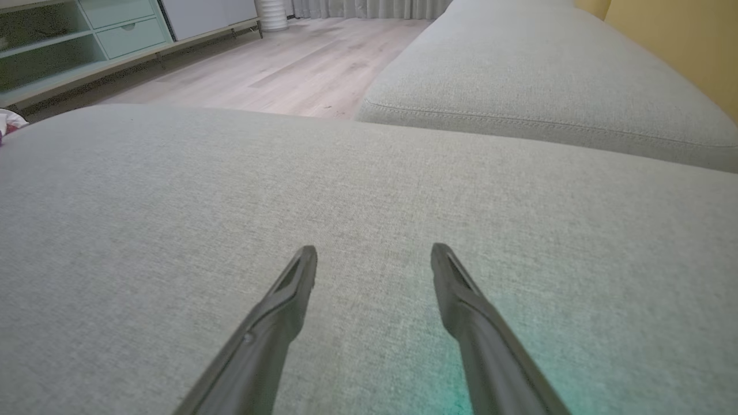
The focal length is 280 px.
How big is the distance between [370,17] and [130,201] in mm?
3731

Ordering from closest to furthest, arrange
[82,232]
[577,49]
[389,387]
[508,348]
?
[508,348] → [389,387] → [82,232] → [577,49]

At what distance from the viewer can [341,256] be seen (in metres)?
0.141

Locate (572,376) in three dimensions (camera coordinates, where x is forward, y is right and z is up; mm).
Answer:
(99, 72, -52)

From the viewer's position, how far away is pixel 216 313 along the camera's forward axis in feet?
0.401

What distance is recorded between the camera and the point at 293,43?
7.533 feet

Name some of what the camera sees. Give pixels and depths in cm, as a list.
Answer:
- low cabinet (87, 40): 142.9 cm

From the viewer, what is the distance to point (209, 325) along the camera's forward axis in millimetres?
118

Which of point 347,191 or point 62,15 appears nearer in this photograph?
point 347,191

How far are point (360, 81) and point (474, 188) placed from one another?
1.542m

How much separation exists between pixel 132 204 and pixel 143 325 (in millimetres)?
104

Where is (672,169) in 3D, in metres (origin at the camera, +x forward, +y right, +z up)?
(0.212, 0.238, 0.048)

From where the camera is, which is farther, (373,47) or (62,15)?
(373,47)

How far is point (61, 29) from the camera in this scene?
140.5 centimetres

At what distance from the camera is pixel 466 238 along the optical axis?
14.7cm

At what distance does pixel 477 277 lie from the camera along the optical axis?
0.129 metres

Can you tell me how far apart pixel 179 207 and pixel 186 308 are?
8.2cm

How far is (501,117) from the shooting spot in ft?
1.242
